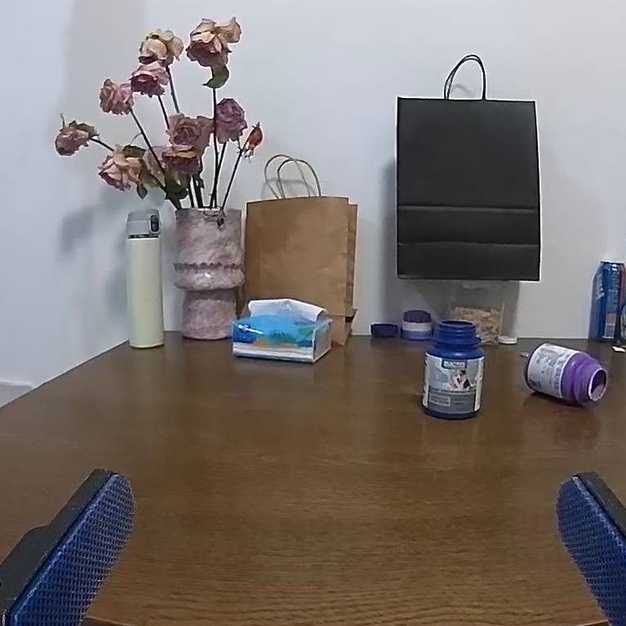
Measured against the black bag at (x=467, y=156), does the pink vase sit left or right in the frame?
Left
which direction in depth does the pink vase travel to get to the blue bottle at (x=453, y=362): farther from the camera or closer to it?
Closer
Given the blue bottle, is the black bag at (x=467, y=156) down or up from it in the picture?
Up
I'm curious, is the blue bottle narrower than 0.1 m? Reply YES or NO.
YES
